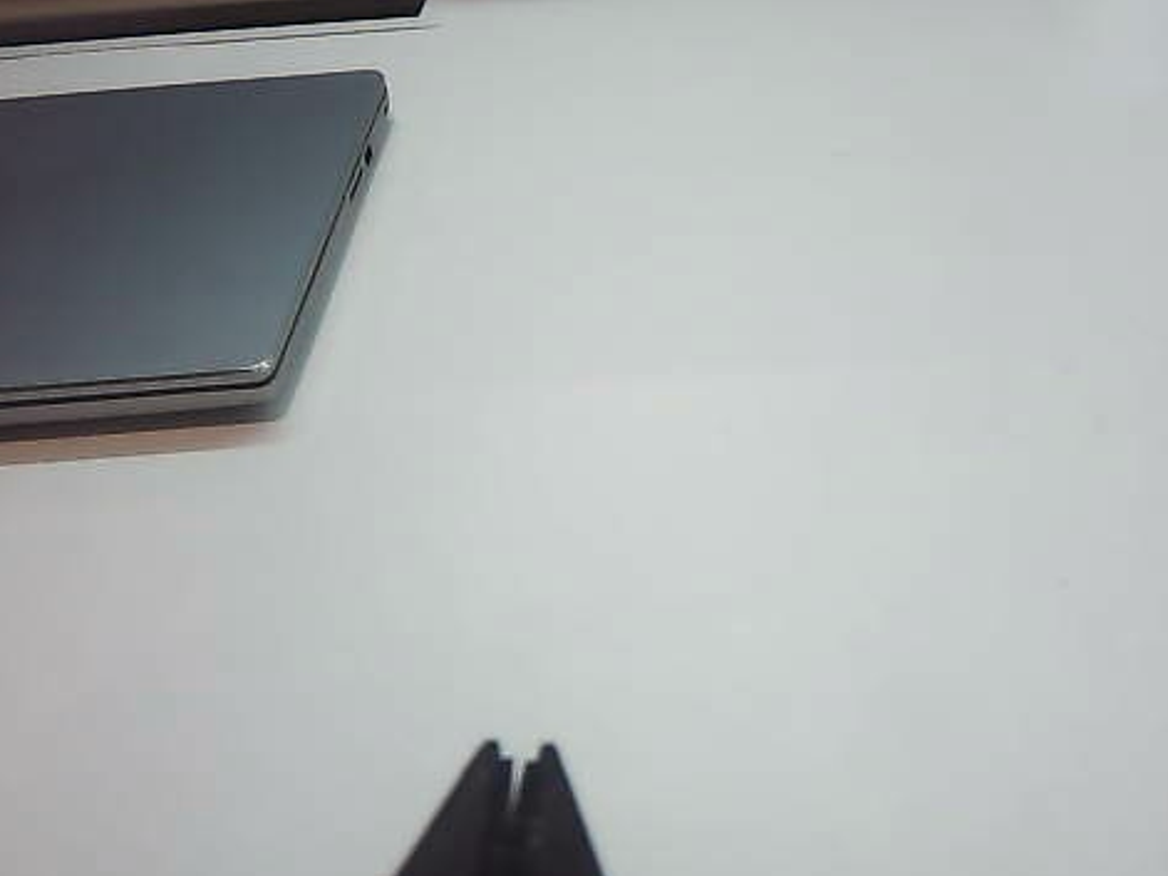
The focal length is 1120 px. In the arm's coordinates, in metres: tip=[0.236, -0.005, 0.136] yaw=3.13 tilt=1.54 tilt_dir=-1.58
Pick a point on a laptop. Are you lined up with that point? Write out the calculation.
Laptop: pixel (112, 256)
Where the gripper would land if lowered straight down: below the image
Gap right in the image ≈ -0.181 m
Gap up in the image ≈ 0.277 m
Image right, in the arm's axes = (cos(yaw), sin(yaw)) = (cos(3.13), sin(3.13)) = (-1.000, 0.012)
Image up, in the arm's axes = (-sin(yaw), cos(yaw)) = (-0.012, -1.000)
Move = gap right · image right + gap up · image up = -0.181 · (-1.000, 0.012) + 0.277 · (-0.012, -1.000) = (0.178, -0.279) m
New position = tip + move = (0.236, -0.005) + (0.178, -0.279) = (0.414, -0.284) m
Distance to move = √(0.178² + (-0.279)²) = 0.331 m
Lined up (within 0.02 m)? 0.331 ≥ 0.02, so no
